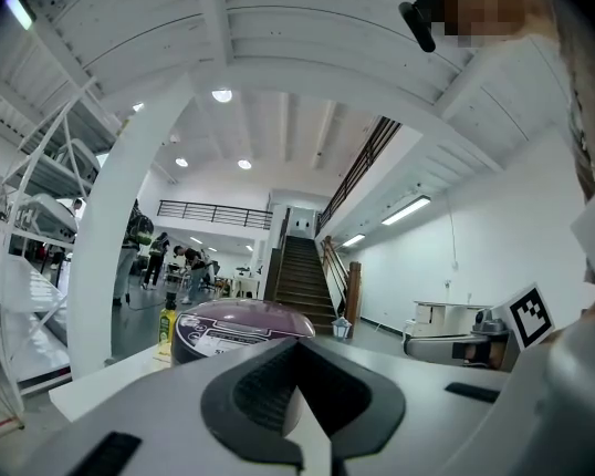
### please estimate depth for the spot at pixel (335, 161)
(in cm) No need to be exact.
I'd say 712 centimetres.

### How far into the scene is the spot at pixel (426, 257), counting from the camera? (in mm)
Its depth is about 2591 millimetres.

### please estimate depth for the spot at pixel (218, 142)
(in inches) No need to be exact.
241 inches or so.

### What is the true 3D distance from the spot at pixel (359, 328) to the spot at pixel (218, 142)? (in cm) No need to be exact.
It's about 810 centimetres.

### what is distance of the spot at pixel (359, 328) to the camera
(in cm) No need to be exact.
About 327 centimetres.

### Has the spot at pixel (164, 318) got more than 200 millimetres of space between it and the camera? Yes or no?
Yes

